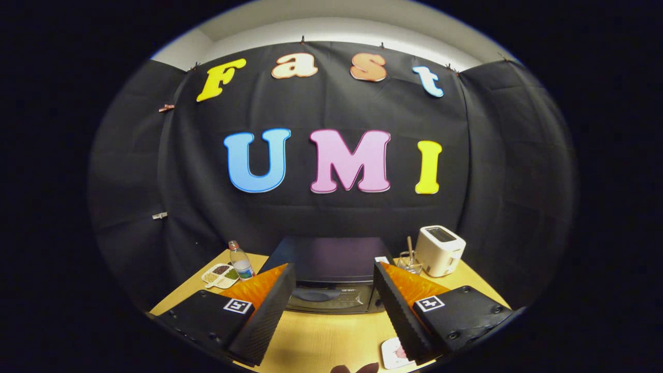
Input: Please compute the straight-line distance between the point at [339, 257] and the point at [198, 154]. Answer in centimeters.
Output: Approximately 85.4 centimeters.
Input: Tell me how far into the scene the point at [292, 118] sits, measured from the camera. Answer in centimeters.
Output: Approximately 64.3 centimeters.
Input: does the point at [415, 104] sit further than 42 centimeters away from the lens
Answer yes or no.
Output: Yes.
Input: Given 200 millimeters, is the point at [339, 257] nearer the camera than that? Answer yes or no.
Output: No.
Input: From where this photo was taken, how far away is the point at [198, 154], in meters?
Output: Approximately 0.638 meters.
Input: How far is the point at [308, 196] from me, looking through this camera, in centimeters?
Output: Approximately 71.1 centimeters.
